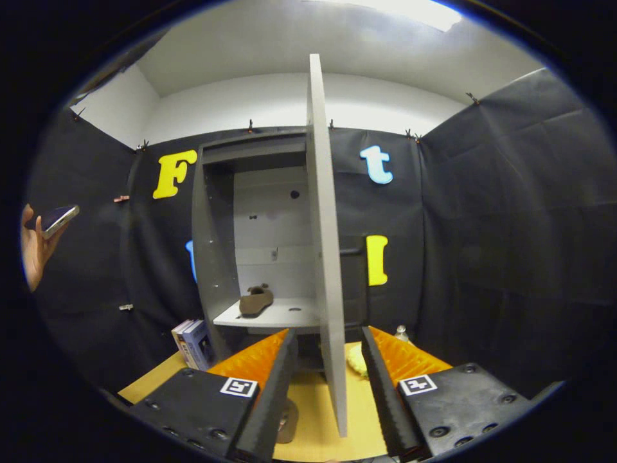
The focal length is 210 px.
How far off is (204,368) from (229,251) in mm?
531

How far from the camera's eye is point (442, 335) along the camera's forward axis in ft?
2.815

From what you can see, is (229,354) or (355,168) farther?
(355,168)

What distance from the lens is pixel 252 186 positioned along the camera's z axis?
842 mm

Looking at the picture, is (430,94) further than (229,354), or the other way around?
(430,94)

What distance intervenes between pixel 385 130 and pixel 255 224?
40.80 inches

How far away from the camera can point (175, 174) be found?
0.947 meters

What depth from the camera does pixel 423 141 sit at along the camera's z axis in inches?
41.57

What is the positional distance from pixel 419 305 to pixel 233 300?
99.4cm

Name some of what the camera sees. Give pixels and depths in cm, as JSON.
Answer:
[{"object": "shoe cabinet", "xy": [216, 258], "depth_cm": 63.6}]

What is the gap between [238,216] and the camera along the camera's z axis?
833 millimetres

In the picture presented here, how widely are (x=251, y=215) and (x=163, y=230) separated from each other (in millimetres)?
540

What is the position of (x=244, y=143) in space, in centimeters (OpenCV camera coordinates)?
(-19.7, -30.1, 56.3)

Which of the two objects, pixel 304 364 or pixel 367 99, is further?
pixel 367 99

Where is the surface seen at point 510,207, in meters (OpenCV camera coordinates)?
(0.766, -0.121, 0.522)

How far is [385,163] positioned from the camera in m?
1.093

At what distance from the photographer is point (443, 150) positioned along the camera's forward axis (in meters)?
0.891

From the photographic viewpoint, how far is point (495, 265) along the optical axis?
598mm
